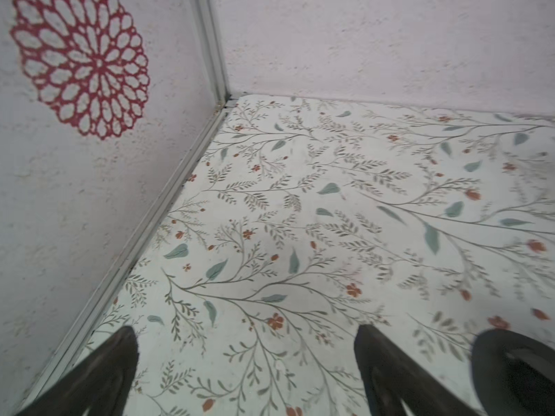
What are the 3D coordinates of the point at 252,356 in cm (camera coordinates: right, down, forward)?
(-2.6, 13.8, 23.2)

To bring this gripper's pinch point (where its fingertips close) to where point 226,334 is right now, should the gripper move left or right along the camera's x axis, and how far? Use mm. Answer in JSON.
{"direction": "left", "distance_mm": 43}

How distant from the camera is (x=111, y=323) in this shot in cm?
24.8

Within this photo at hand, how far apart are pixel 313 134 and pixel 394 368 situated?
0.37 metres

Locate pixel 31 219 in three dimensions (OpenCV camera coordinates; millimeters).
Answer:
(-273, 12, 226)

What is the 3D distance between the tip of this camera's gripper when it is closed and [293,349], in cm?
16.5

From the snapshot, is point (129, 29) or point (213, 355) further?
point (129, 29)

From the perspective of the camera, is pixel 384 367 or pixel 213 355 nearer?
pixel 384 367

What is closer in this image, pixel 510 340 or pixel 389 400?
pixel 389 400

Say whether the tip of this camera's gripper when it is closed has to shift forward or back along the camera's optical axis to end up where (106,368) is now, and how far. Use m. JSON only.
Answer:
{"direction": "back", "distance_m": 0.026}

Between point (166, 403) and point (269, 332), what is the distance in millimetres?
113

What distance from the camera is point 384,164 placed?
0.36 metres

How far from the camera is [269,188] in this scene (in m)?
0.35

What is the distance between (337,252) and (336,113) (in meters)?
0.26

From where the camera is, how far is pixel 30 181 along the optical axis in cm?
21.9

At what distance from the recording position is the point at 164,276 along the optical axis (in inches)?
10.94

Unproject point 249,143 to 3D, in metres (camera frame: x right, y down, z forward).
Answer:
(-0.052, -0.106, 0.407)

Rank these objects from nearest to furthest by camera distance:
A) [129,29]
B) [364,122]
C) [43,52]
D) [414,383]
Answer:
[414,383] → [43,52] → [129,29] → [364,122]

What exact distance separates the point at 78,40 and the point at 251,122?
10.60 inches

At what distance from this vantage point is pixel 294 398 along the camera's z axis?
8.42 inches

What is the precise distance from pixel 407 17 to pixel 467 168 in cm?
23.0

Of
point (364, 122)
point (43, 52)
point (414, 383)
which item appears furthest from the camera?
point (364, 122)

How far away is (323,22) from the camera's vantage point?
15.88 inches

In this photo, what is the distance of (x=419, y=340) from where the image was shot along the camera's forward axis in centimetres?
23.9

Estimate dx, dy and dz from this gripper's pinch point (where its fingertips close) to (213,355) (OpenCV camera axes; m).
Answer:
(-0.054, 0.090, 0.139)

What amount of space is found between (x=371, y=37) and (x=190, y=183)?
376mm

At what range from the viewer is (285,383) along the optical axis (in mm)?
220
